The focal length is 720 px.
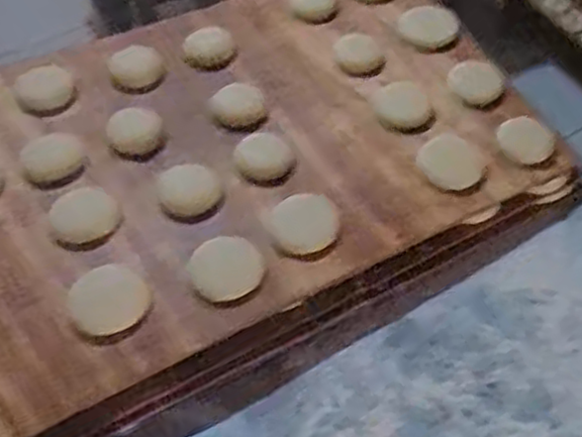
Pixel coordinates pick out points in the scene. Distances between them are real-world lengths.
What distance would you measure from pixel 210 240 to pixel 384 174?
0.180m

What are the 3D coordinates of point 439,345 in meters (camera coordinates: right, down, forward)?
(0.133, 0.112, 0.642)

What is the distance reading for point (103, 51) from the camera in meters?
0.879

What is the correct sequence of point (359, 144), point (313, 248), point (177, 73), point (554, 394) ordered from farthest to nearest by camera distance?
point (177, 73) > point (359, 144) > point (313, 248) > point (554, 394)

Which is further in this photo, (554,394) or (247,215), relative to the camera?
(247,215)

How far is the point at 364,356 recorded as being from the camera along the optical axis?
2.122 feet

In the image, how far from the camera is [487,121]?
0.753 meters

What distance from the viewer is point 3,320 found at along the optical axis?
2.210 feet

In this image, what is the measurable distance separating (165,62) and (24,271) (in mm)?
279

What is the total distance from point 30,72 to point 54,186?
0.159 metres

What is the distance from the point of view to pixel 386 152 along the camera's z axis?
74.0 cm

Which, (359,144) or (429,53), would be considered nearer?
(359,144)

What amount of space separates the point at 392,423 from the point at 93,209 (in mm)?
339

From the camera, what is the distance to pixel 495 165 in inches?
27.93

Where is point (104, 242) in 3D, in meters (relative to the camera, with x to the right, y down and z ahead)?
(-0.167, 0.020, 0.711)

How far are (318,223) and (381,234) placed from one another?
6.0 cm

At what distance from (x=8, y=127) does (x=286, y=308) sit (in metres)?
0.380

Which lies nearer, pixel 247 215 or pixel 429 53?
pixel 247 215

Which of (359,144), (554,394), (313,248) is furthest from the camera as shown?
(359,144)

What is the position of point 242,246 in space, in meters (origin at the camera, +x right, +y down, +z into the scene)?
(-0.041, 0.024, 0.675)

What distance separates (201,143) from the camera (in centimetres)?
76.1

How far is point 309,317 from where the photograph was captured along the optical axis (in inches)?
25.87

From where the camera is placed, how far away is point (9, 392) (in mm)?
637
